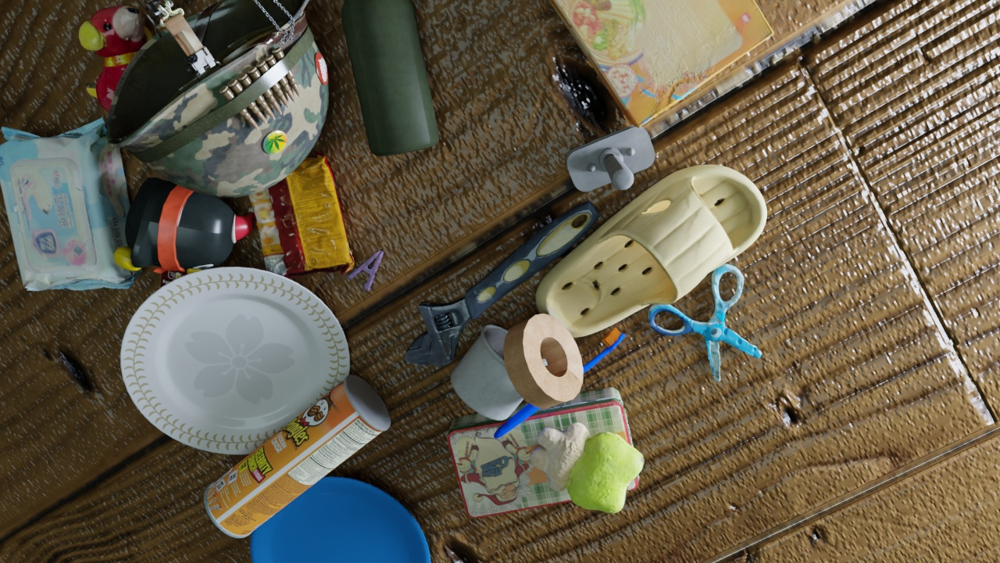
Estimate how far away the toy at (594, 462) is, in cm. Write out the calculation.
Edges: (538, 435), (631, 483)
Actual span ≈ 11.2 cm
Span in the image = √((631 - 538)² + (483 - 435)²) = 105 px
Focal length ≈ 720 px
Depth = focal length × actual span / span in the image = 720 × 11.2 / 105 = 76.8 cm
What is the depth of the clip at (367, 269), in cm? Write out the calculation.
Edges: (347, 278), (383, 251)
Actual span ≈ 5.0 cm
Span in the image = √((383 - 347)² + (278 - 251)²) = 45 px
Depth = focal length × actual span / span in the image = 720 × 5.0 / 45 = 80.0 cm
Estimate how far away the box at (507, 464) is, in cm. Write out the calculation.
Edges: (455, 470), (631, 435)
Actual span ≈ 20.6 cm
Span in the image = √((631 - 455)² + (470 - 435)²) = 179 px
Depth = focal length × actual span / span in the image = 720 × 20.6 / 179 = 82.9 cm
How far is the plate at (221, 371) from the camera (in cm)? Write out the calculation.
Edges: (120, 360), (349, 360)
Actual span ≈ 25.9 cm
Span in the image = 349 - 120 = 229 px
Depth = focal length × actual span / span in the image = 720 × 25.9 / 229 = 81.4 cm
